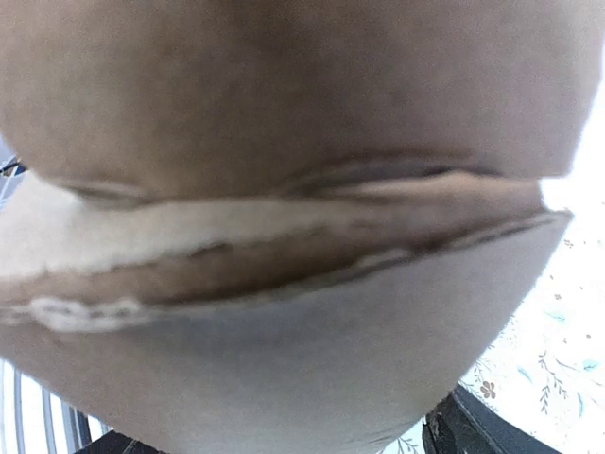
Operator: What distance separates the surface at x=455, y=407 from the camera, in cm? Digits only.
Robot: 7.1
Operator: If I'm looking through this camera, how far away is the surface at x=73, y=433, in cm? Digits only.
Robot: 14.7
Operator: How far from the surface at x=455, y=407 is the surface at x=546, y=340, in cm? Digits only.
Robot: 22.4
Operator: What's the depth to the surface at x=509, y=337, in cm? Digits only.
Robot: 21.7
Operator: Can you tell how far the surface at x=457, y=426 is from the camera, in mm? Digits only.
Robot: 70
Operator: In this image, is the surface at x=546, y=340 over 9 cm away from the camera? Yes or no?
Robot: Yes.
